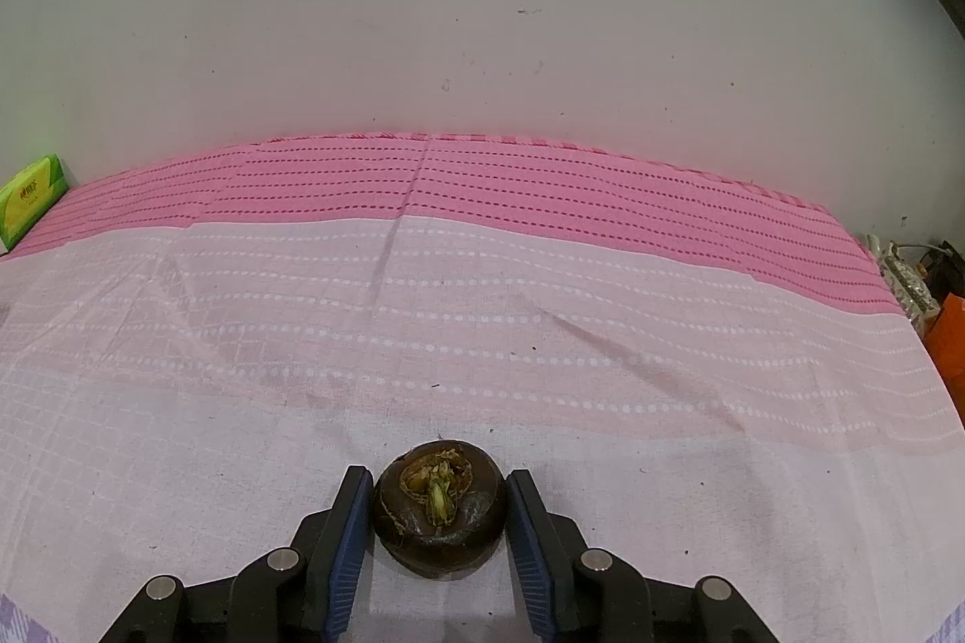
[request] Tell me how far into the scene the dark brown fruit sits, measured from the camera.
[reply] About 4.1 inches.
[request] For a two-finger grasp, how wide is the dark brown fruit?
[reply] About 1.4 inches.
